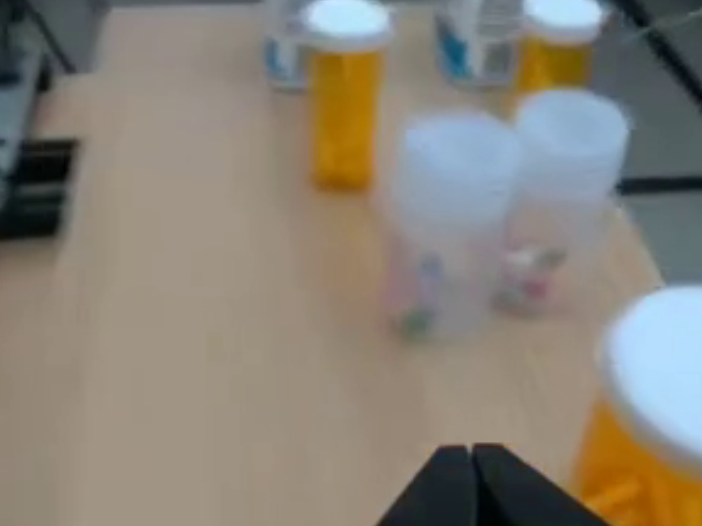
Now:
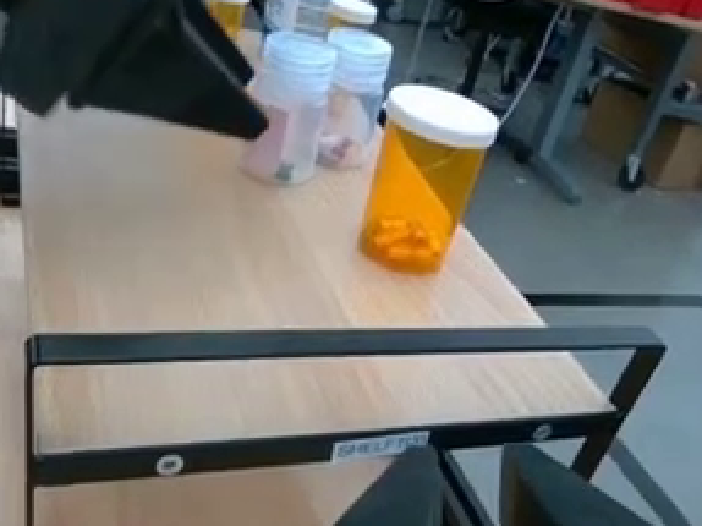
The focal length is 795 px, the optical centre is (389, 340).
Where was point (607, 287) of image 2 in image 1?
out of view
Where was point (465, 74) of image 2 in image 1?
out of view
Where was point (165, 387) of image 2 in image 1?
out of view
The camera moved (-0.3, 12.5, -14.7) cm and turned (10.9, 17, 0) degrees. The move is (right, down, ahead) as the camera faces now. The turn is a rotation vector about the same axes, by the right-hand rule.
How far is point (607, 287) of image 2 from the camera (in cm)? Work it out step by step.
In image 1: out of view, so can't triangulate
Estimated depth ≈ 261.9 cm
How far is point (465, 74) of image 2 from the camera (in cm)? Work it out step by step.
In image 1: out of view, so can't triangulate
Estimated depth ≈ 338.9 cm
